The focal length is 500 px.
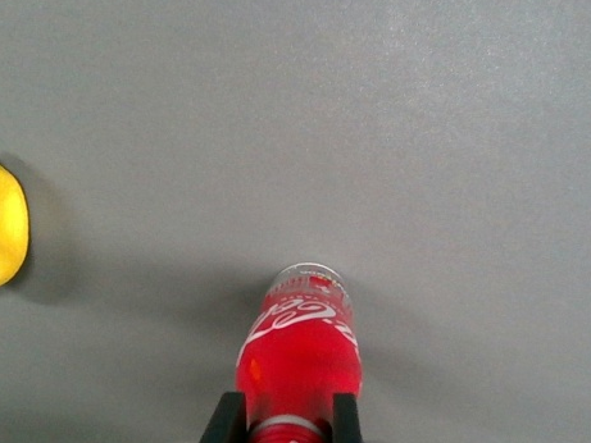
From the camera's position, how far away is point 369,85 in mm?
283

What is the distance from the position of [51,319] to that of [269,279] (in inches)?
5.43

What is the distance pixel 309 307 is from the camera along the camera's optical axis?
0.650 feet

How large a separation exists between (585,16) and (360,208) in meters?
0.163

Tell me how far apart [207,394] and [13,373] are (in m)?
0.124

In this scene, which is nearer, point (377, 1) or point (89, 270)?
point (377, 1)

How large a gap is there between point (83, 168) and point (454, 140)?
0.709ft

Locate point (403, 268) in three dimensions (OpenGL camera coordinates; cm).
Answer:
(6.5, -2.8, -29.4)

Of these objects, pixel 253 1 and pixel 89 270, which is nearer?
pixel 253 1

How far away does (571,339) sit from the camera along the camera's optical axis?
0.295 metres

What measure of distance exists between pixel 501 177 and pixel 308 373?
7.40 inches

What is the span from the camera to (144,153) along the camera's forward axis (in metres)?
0.292

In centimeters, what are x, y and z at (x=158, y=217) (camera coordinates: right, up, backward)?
(-8.1, 0.2, -29.6)

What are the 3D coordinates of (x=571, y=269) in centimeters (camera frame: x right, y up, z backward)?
(16.6, -2.9, -29.0)

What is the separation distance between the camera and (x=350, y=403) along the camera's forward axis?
134 mm

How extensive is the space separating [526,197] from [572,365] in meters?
0.111

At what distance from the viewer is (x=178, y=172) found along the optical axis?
0.293 m

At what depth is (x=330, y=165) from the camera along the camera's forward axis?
0.948 ft

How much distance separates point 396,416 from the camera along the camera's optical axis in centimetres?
30.4

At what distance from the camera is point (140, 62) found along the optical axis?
0.287 metres
